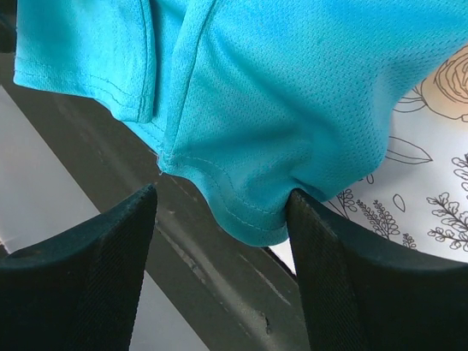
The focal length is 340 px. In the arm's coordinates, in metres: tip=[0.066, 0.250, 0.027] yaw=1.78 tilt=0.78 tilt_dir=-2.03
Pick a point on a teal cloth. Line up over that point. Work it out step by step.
Teal cloth: at (258, 60)
Going straight down, the gripper lands at: (220, 192)
Gap right in the picture ≈ 0.017 m
Gap up in the picture ≈ 0.059 m
Picture right, in the arm's axes = (cos(yaw), sin(yaw)) = (cos(1.78), sin(1.78)) = (-0.208, 0.978)
Picture up, in the arm's axes = (-sin(yaw), cos(yaw)) = (-0.978, -0.208)
Move = gap right × picture right + gap up × picture up = 0.017 × (-0.208, 0.978) + 0.059 × (-0.978, -0.208) = (-0.061, 0.004) m
New position = tip + move = (0.066, 0.250) + (-0.061, 0.004) = (0.005, 0.254) m
Length of the move = √((-0.061)² + 0.004²) = 0.061 m
Lined up before the move (within 0.02 m)? 0.061 ≥ 0.02, so no
